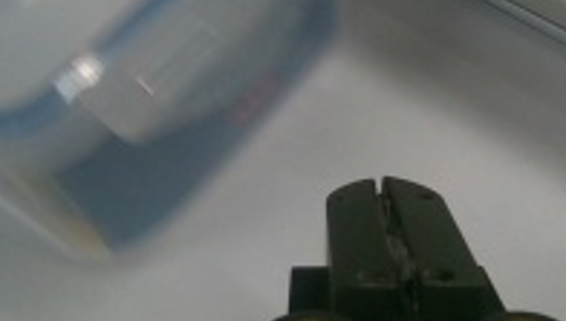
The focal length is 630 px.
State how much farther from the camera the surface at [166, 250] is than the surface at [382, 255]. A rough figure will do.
~9 cm
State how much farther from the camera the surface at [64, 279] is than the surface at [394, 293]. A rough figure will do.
~10 cm
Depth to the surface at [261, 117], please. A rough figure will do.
~19 cm
